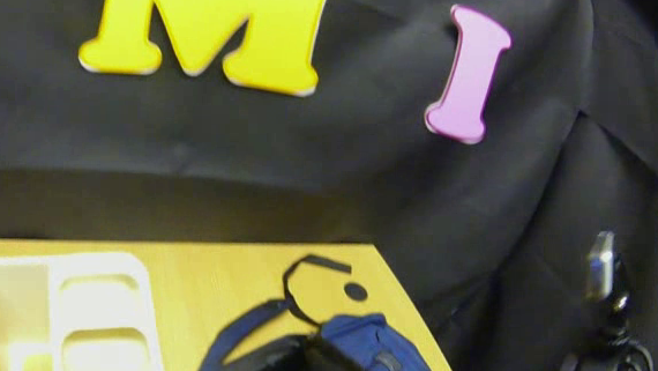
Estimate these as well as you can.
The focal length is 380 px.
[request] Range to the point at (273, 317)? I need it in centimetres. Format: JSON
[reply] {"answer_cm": 53.9}
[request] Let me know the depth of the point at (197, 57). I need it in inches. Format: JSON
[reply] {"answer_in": 18.2}
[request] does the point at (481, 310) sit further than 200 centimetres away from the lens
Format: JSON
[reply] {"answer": false}
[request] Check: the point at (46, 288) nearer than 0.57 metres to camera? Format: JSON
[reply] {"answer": true}
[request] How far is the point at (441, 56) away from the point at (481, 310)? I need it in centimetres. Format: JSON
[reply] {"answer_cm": 62.7}
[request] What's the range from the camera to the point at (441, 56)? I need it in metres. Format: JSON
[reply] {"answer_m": 0.611}
